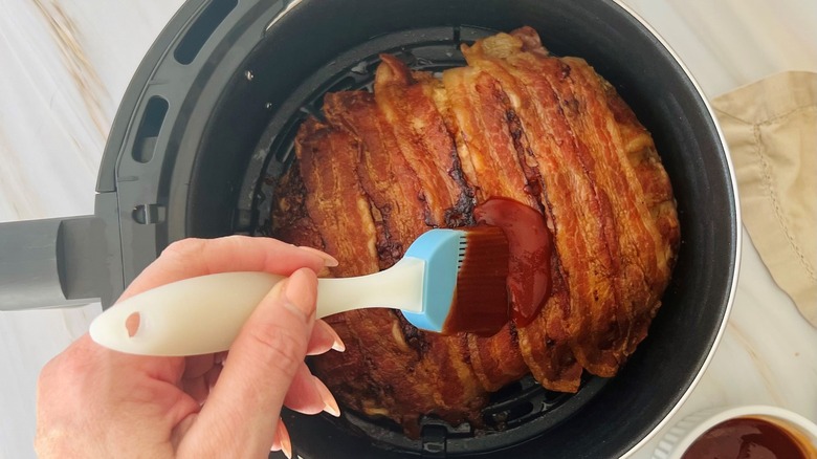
Estimate the physical length of the silicone pastry brush from the picture. A rough figure will do.
Answer: 0.18 metres
